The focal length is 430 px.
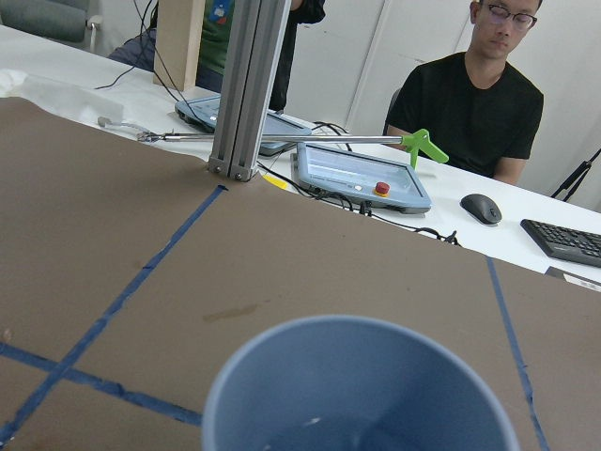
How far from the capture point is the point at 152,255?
45.9cm

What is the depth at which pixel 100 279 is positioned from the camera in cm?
41.0

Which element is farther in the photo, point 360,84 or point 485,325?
point 360,84

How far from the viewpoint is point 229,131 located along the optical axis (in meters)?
0.606

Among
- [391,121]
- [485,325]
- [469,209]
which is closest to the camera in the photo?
[485,325]

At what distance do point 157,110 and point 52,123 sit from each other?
0.463 metres

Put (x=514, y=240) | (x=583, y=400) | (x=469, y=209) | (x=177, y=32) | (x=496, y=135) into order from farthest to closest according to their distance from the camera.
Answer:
1. (x=496, y=135)
2. (x=177, y=32)
3. (x=469, y=209)
4. (x=514, y=240)
5. (x=583, y=400)

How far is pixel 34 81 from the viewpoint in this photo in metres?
0.900

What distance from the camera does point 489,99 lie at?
1.391 m

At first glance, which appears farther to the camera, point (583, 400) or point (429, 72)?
point (429, 72)

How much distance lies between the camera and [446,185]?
115.2 cm

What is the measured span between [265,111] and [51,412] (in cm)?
43.4

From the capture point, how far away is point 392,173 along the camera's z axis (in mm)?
1047

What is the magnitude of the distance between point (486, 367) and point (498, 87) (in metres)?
1.197

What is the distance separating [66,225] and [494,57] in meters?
1.324

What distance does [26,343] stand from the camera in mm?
334

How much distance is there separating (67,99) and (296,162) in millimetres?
509

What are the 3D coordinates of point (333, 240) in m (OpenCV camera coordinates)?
(0.043, 0.021, 0.578)

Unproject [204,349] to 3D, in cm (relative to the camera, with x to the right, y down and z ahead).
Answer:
(-8.3, 10.8, 37.2)

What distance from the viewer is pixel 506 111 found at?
138.6 centimetres

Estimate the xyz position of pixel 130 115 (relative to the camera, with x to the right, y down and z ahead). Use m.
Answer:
(-0.403, -0.258, 1.026)

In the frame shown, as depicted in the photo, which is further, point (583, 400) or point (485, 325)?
point (485, 325)

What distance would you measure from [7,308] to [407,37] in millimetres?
2349
